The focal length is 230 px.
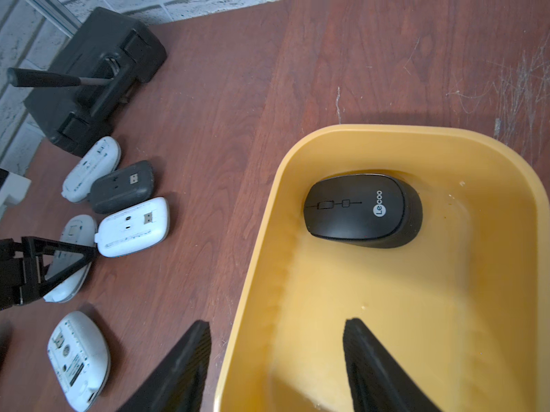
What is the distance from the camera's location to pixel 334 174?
0.712ft

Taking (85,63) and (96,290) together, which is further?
(85,63)

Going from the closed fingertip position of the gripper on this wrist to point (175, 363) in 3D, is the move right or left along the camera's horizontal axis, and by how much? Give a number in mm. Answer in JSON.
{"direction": "left", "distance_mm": 28}

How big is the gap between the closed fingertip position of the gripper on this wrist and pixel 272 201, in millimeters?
101

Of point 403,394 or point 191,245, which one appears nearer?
point 403,394

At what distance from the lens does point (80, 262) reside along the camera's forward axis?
302mm

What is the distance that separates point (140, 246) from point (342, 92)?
29.8cm

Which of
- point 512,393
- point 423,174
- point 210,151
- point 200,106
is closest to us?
point 512,393

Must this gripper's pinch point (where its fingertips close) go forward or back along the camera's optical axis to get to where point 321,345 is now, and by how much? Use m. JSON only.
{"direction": "forward", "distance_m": 0.102}

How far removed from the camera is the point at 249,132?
0.30 m

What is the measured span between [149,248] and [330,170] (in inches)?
9.54

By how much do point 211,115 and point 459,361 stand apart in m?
0.36

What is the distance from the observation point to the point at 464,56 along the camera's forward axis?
22.9 cm

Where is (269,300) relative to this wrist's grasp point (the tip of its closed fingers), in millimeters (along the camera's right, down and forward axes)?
(-6, 28, 107)

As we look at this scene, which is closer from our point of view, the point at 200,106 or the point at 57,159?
the point at 200,106

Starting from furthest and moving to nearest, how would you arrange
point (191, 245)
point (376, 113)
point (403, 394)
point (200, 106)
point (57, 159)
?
point (57, 159) → point (200, 106) → point (191, 245) → point (376, 113) → point (403, 394)

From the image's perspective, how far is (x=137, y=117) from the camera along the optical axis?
391 mm

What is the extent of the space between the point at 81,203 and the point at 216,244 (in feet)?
0.89

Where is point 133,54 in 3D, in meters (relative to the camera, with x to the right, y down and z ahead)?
(-0.229, -0.230, 0.375)

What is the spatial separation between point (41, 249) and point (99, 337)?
0.12 metres

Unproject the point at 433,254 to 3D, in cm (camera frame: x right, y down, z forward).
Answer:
(12.9, 3.7, 18.7)

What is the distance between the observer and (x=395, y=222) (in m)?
0.18

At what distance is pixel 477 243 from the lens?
17.4cm

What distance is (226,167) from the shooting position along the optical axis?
0.29m

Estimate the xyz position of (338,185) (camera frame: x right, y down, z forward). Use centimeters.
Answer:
(5.7, -1.8, 20.6)

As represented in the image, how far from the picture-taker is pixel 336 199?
0.20m

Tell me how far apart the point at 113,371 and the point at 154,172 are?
233mm
